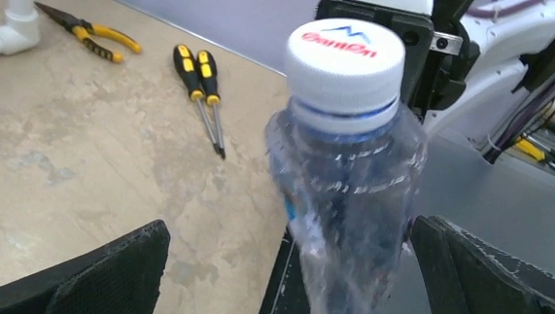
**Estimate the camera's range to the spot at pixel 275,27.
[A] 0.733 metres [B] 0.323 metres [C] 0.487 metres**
A

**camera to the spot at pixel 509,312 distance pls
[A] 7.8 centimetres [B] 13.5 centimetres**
A

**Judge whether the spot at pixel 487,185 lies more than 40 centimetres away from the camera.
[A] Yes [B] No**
A

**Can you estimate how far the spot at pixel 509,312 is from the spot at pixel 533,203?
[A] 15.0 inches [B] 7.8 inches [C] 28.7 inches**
C

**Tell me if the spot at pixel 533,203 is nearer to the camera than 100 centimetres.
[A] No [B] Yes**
B

